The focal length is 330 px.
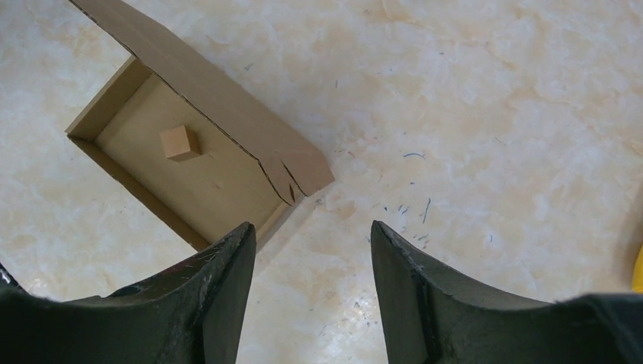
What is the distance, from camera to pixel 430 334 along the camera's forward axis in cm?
7.2

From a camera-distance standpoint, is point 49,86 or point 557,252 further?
point 49,86

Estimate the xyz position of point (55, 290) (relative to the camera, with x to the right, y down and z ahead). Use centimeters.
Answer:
(-26.0, 10.3, 31.6)

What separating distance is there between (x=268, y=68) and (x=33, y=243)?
0.290 meters

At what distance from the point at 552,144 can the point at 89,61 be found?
1.558 feet

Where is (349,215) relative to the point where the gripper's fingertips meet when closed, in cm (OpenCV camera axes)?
(3.1, 1.0, 16.6)

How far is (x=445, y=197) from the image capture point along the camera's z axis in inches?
12.37

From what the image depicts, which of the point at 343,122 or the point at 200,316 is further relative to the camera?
the point at 343,122

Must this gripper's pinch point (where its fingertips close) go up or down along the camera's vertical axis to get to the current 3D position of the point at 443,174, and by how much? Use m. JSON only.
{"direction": "up", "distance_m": 0.029}

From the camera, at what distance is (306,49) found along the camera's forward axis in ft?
1.088

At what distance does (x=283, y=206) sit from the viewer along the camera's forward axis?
289 mm

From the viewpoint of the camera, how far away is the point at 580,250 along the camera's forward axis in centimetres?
30.6

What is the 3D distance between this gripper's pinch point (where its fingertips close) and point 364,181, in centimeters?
17.6

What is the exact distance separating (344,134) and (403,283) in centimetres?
24.0

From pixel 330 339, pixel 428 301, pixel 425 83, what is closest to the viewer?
pixel 428 301

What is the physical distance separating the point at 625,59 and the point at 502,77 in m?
0.123

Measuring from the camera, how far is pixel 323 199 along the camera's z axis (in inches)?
12.49

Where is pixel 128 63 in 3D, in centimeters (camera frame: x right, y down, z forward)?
(-18.0, -11.3, 30.3)

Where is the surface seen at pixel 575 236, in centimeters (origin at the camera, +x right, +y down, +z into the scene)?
(24.1, 5.0, 30.7)

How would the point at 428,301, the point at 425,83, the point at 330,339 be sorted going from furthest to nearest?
the point at 425,83 → the point at 330,339 → the point at 428,301

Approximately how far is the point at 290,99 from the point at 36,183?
0.884ft

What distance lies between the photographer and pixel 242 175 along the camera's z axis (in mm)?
320

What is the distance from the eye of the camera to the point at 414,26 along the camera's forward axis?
33.1 cm

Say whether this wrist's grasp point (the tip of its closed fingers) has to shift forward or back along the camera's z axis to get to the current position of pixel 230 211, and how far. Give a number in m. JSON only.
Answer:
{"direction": "forward", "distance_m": 0.168}

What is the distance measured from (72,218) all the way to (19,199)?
0.059m

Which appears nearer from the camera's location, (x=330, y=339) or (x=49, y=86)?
(x=330, y=339)

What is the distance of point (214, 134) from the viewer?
324 mm
